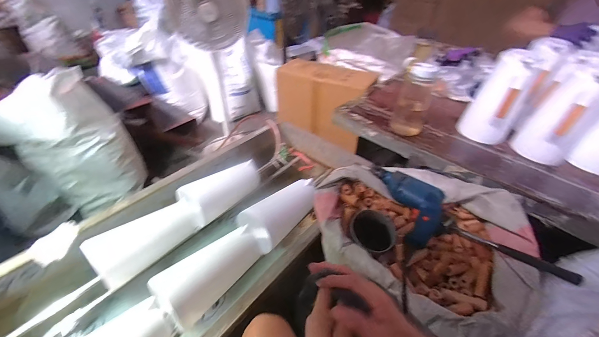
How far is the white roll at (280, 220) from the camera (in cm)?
73.3
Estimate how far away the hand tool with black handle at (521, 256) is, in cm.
58.7
